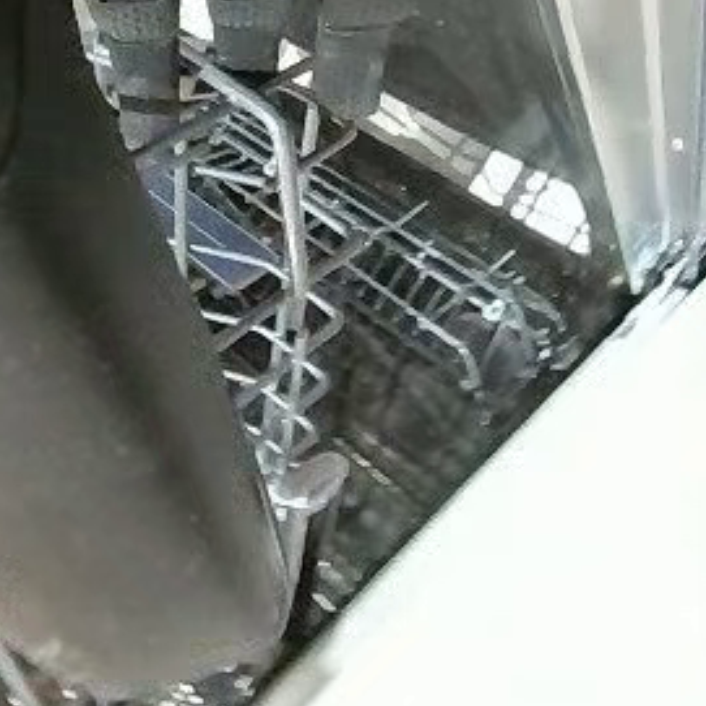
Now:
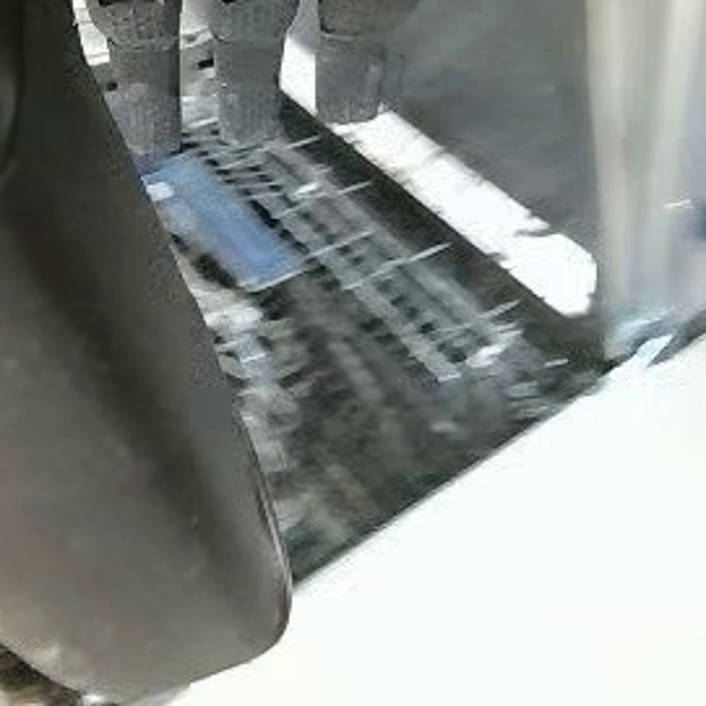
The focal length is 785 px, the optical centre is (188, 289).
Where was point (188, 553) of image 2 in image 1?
on the gripper
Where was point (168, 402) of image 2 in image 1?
on the gripper
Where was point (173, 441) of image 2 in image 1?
on the gripper
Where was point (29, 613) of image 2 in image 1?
on the gripper
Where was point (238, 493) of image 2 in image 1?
on the gripper
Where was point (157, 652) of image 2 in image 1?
on the gripper
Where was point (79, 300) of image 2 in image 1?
on the gripper
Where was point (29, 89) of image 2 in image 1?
on the gripper
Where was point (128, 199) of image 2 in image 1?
on the gripper
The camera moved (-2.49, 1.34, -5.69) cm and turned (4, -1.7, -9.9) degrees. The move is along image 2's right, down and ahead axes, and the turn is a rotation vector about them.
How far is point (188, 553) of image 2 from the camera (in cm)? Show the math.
Match in image 1: it moves with the camera, so can't triangulate
Depth: about 8.3 cm
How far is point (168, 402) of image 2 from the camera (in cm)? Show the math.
Match in image 1: it moves with the camera, so can't triangulate
Depth: about 7.5 cm
